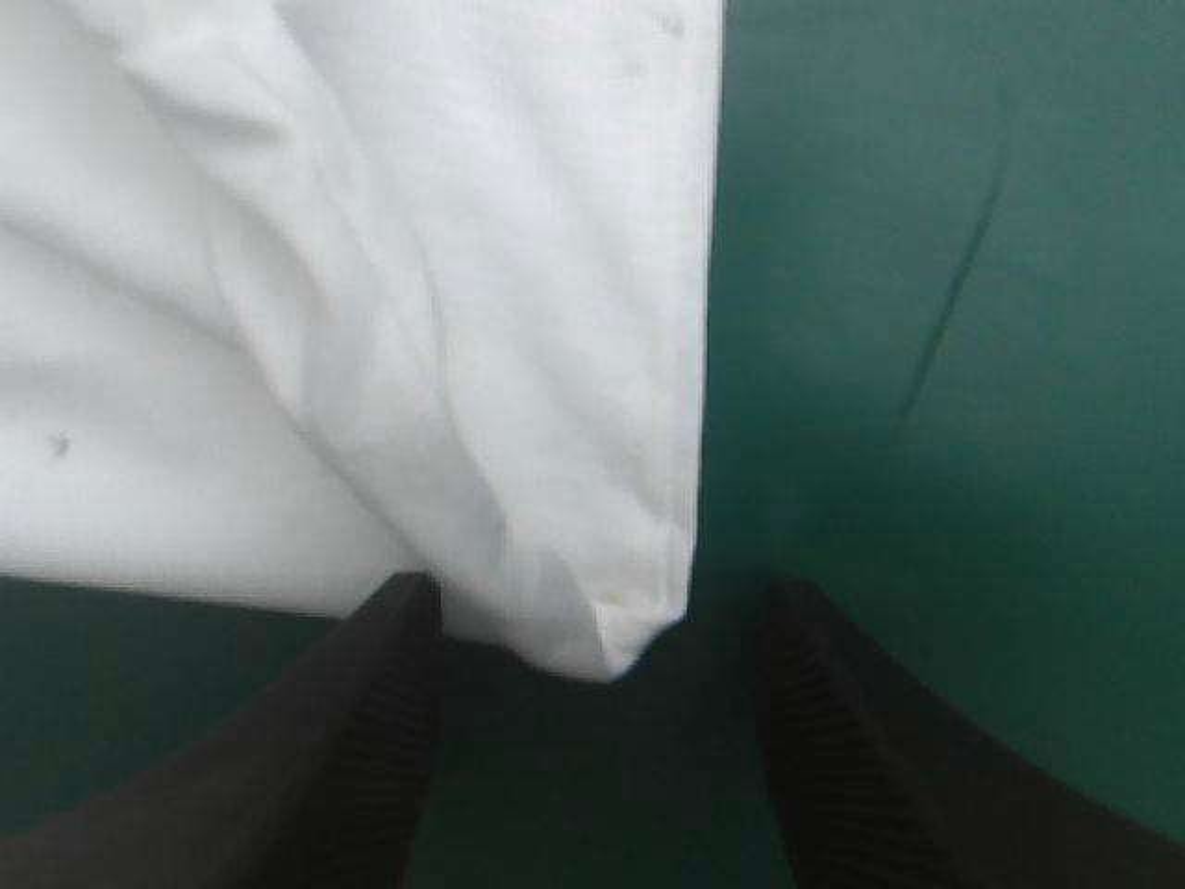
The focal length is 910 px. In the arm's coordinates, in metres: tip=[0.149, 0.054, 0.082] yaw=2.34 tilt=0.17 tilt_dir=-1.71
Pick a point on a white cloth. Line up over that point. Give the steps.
White cloth: at (352, 263)
Where the gripper would land: (602, 633)
Offset right in the image ≈ -0.032 m
Offset up in the image ≈ 0.049 m
Image right, in the arm's axes = (cos(yaw), sin(yaw)) = (cos(2.34), sin(2.34)) = (-0.696, 0.718)
Image up, in the arm's axes = (-sin(yaw), cos(yaw)) = (-0.718, -0.696)
Move = offset right × image right + offset up × image up = -0.032 × (-0.696, 0.718) + 0.049 × (-0.718, -0.696) = (-0.013, -0.057) m
Target = tip + move = (0.149, 0.054) + (-0.013, -0.057) = (0.136, -0.003) m
Length of the move = √((-0.013)² + (-0.057)²) = 0.058 m
Lined up before the move (within 0.02 m)? 0.058 ≥ 0.02, so no
